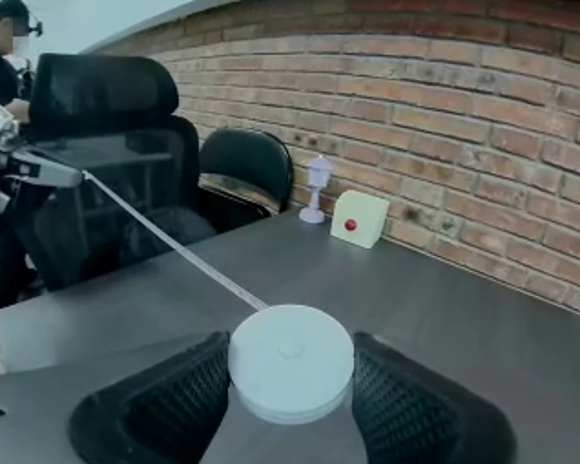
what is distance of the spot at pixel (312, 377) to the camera 10.5 cm.
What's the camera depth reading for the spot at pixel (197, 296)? 46.3 cm.
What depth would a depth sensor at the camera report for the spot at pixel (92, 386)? 27.9 cm.
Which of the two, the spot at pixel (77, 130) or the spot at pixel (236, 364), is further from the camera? The spot at pixel (77, 130).
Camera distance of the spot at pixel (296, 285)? 53.1 cm.
